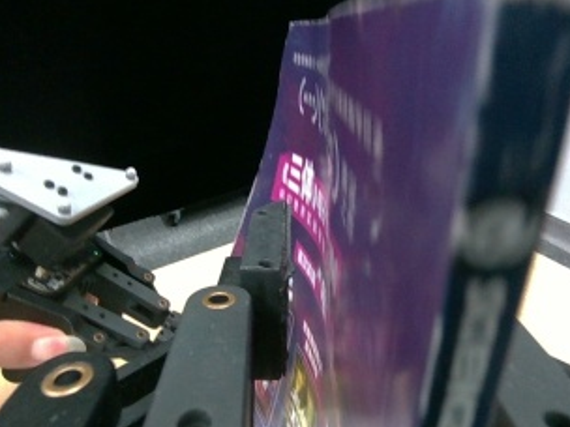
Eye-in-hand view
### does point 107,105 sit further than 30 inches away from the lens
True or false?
True.

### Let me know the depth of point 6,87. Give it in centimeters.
100.4 centimeters.

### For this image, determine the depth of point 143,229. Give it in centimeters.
166.5 centimeters.

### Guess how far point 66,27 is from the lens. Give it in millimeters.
1010 millimeters.

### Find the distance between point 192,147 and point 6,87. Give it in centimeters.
54.4 centimeters.

